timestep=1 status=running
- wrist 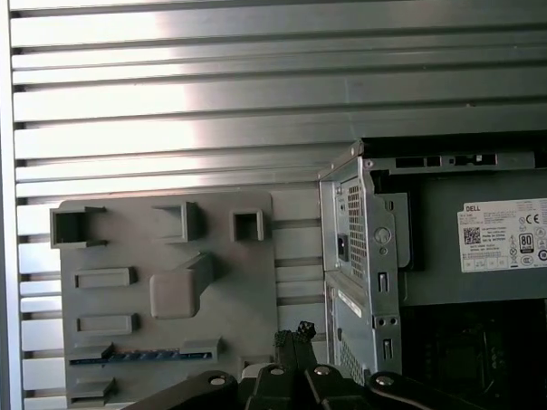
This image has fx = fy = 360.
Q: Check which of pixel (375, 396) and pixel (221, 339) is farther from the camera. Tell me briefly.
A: Pixel (221, 339) is farther.
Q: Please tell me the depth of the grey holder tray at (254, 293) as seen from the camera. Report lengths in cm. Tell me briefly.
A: Estimated at 36.6 cm.
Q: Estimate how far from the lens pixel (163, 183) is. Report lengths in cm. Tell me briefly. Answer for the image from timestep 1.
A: That's 37.4 cm.
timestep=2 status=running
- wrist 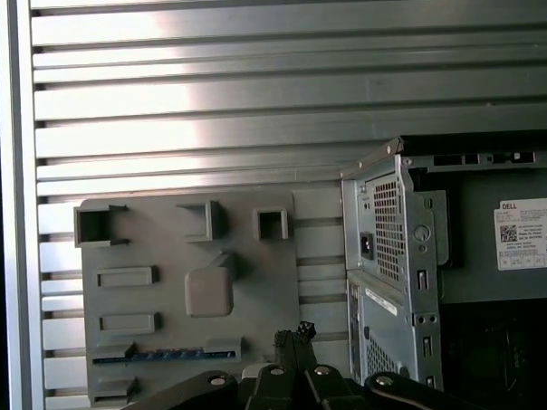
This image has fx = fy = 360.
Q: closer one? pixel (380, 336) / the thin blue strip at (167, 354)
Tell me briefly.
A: The nearer one is pixel (380, 336).
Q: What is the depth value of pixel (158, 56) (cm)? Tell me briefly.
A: I'd say 37.5 cm.
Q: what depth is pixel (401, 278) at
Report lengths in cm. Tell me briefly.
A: Depth: 21.3 cm.
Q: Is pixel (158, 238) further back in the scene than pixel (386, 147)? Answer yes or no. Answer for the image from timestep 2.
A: yes
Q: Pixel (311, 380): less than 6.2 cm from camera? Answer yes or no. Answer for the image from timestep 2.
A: no
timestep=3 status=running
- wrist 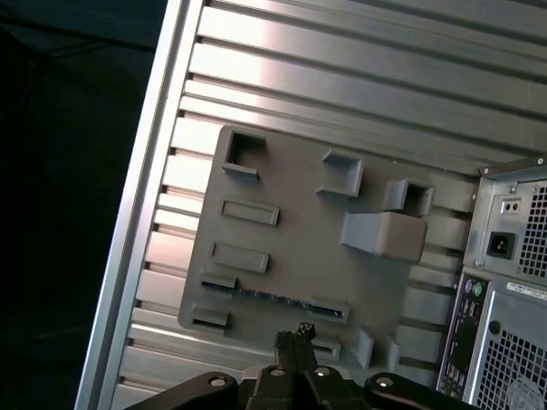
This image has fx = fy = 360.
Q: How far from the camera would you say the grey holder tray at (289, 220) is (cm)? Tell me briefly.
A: Approximately 35.8 cm.
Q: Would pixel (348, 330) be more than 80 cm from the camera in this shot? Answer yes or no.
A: no
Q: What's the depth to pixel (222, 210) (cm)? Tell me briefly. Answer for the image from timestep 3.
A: Close to 34.7 cm.
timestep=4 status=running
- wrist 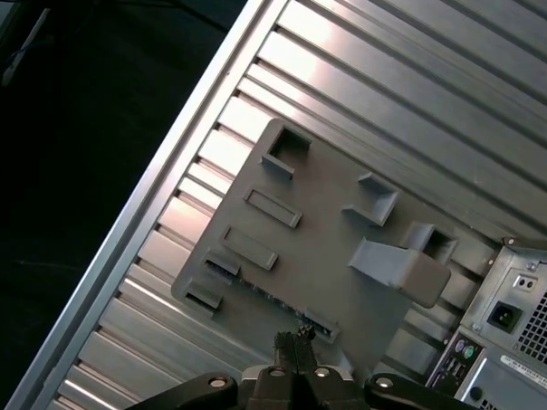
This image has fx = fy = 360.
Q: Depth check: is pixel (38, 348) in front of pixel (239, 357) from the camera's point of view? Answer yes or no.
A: no
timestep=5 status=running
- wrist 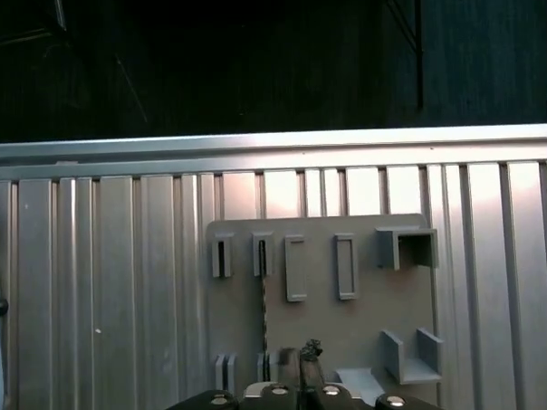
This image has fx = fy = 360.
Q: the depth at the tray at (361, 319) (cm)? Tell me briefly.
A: I'd estimate 33.3 cm.
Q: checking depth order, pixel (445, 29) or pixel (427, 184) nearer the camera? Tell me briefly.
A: Should be pixel (427, 184).
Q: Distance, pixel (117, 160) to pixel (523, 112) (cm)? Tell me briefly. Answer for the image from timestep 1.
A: Around 43.6 cm, point to point.
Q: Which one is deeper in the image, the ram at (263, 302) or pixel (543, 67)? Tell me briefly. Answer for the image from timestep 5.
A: Pixel (543, 67) is farther.
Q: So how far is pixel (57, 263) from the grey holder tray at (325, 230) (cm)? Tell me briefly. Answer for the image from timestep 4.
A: Around 107.1 cm, point to point.
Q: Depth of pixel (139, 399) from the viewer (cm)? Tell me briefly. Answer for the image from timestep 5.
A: 33.2 cm or so.
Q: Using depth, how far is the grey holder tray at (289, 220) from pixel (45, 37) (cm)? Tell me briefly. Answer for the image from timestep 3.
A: It comes to 119.6 cm.
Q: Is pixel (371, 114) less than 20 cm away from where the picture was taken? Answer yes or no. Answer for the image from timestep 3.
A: no
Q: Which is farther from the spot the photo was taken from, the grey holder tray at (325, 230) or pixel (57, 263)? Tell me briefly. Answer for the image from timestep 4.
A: The farther one is pixel (57, 263).
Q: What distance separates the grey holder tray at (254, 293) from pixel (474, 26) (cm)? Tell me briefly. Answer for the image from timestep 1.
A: Around 37.0 cm, point to point.
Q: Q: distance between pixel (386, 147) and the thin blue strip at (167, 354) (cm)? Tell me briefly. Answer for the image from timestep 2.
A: Best guess: 28.0 cm.
